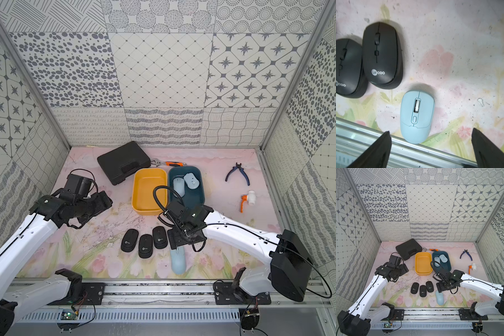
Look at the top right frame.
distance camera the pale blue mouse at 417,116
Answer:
The depth is 157 mm.
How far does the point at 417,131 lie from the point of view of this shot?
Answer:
Depth: 162 mm.
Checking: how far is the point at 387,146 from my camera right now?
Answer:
It's roughly 94 mm from the lens.
